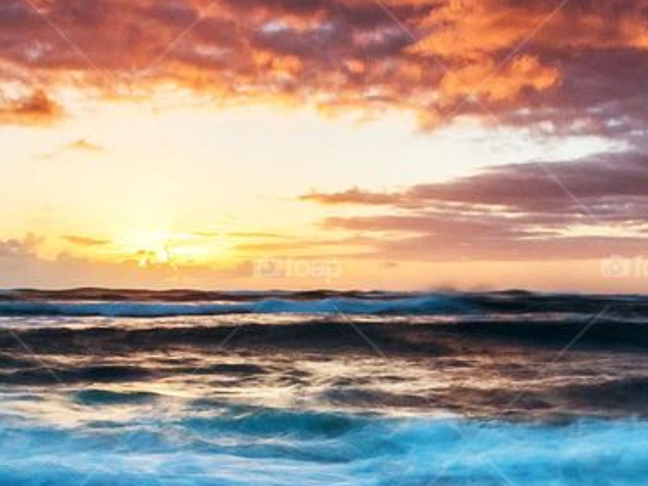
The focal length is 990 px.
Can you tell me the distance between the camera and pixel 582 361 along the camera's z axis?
72.9ft

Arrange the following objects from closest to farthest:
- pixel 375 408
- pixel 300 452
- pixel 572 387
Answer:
pixel 300 452 → pixel 375 408 → pixel 572 387

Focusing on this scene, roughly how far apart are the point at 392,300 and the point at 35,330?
19275mm

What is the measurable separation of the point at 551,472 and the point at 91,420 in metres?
6.22

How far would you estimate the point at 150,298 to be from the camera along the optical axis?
4523 cm

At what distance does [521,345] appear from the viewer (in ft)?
85.8

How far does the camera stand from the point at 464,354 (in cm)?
2368

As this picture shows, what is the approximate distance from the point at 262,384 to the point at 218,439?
5.02 m

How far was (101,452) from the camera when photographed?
442 inches

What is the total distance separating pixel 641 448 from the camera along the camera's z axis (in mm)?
12367

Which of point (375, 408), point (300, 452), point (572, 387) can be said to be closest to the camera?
point (300, 452)

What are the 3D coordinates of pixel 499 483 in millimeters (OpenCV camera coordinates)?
(1880, 2612, 10682)

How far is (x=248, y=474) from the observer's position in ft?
34.5

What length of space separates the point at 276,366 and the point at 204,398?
186 inches

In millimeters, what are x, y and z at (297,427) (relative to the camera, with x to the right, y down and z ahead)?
(-381, 2552, 13472)

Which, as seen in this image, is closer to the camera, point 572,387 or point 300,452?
point 300,452

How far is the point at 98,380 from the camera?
17.8 metres

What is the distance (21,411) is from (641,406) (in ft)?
31.8

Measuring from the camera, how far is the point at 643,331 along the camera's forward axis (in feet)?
94.4

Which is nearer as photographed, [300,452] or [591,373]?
[300,452]

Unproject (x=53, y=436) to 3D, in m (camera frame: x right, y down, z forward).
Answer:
(-3.42, 2.45, 12.18)

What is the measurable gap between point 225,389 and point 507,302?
28.6 meters

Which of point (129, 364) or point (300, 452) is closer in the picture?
point (300, 452)
